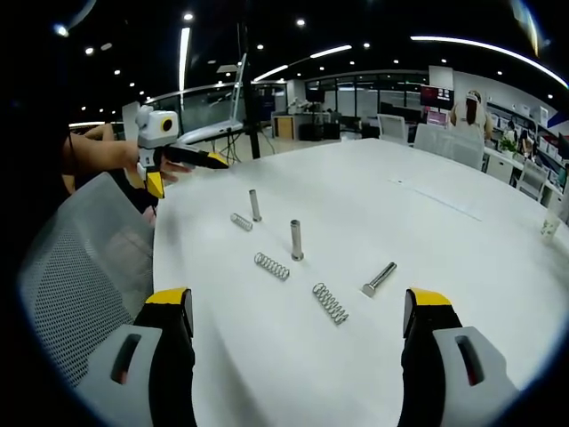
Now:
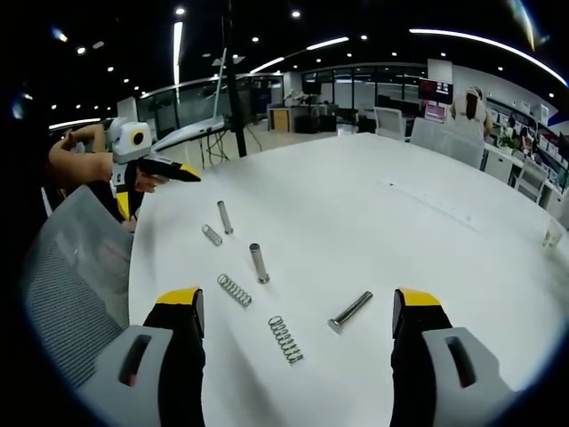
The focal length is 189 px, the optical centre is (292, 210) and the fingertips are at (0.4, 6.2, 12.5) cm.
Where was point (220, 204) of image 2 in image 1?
[251, 192]
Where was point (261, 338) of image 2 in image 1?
[300, 308]
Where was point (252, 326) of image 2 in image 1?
[290, 297]
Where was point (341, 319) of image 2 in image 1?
[374, 284]
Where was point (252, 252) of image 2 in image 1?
[292, 227]
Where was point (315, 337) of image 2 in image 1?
[352, 301]
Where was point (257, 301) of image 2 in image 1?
[294, 275]
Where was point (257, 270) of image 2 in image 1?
[294, 247]
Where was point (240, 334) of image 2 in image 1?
[279, 305]
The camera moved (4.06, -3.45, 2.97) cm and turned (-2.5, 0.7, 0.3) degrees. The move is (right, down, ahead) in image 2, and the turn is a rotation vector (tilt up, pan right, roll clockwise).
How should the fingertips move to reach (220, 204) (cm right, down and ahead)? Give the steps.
In image 1: (251, 192)
Lens distortion: too large to triangulate
Depth: about 28.0 cm
Right of the camera: about -11.3 cm
Down from the camera: about -0.9 cm
From the fingertips = (right, down, depth) - fingertips = (-11.3, -0.9, 28.0) - (0.4, 6.2, 12.5) = (-11.7, -7.1, 15.5) cm
Between the fingers? no
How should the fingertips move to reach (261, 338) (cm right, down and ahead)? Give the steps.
In image 1: (300, 308)
Lens distortion: too large to triangulate
Depth: about 15.6 cm
Right of the camera: about -3.1 cm
Down from the camera: about 12.9 cm
From the fingertips = (right, down, depth) - fingertips = (-3.1, 12.9, 15.6) - (0.4, 6.2, 12.5) = (-3.5, 6.7, 3.1) cm
Between the fingers? no
